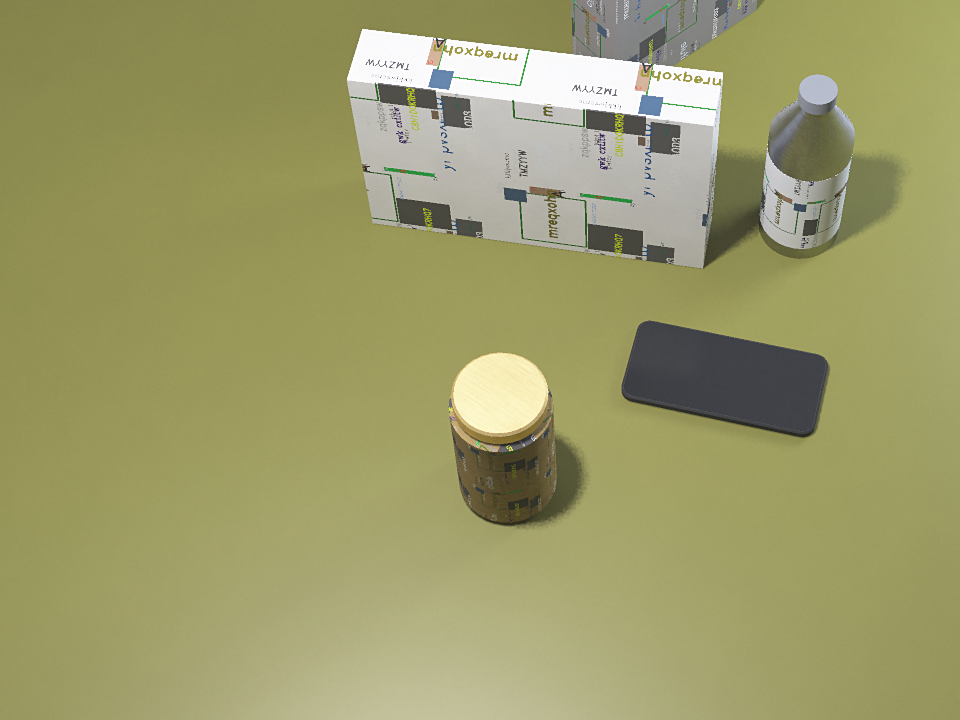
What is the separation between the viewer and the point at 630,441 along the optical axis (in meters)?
1.562

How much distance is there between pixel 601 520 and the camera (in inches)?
60.12

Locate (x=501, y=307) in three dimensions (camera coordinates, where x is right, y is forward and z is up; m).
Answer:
(0.018, 1.637, 0.045)

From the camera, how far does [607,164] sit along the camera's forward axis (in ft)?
5.074

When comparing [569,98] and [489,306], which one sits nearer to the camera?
[569,98]

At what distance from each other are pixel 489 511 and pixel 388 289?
24.4 centimetres

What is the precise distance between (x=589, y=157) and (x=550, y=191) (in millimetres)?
63

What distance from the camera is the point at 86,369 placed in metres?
1.629

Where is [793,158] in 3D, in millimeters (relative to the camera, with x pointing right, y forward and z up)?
(251, 1536, 161)

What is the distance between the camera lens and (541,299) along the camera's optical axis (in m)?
1.639

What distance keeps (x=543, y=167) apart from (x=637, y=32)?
0.193 m

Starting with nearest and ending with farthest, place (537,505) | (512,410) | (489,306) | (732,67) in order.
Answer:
(512,410) → (537,505) → (489,306) → (732,67)

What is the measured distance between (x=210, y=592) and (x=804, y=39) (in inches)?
29.38

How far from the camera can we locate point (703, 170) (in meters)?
1.527

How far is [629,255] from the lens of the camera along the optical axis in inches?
64.99

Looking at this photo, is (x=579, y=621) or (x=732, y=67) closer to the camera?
(x=579, y=621)

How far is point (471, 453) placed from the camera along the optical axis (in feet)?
4.729
